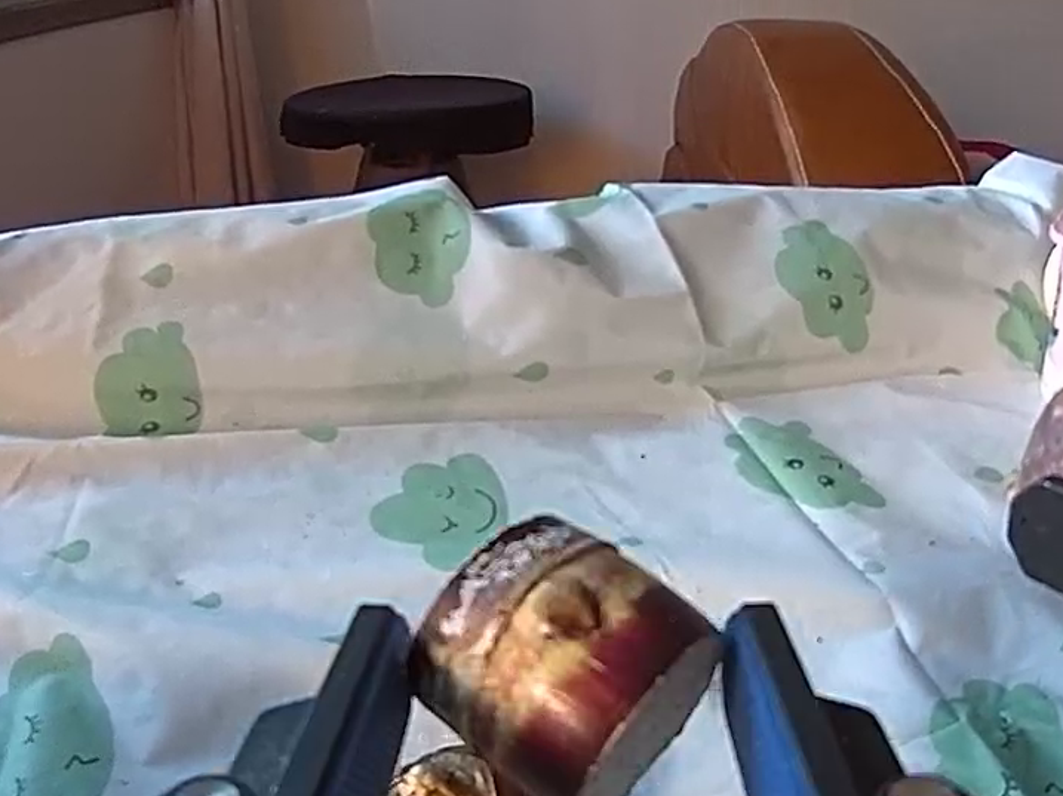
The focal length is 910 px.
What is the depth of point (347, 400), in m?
0.333
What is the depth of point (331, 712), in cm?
9.2
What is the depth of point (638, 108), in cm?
236.0
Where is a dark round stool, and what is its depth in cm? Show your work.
Location: (412, 123)
Edges: (280, 133), (532, 129)
Span in the image = sqrt((532 - 280)**2 + (133 - 129)**2) = 252 px
Physical span ~ 57.5 cm
Depth = focal length * physical span / span in the image = 910 * 57.5 / 252 = 207.6 cm
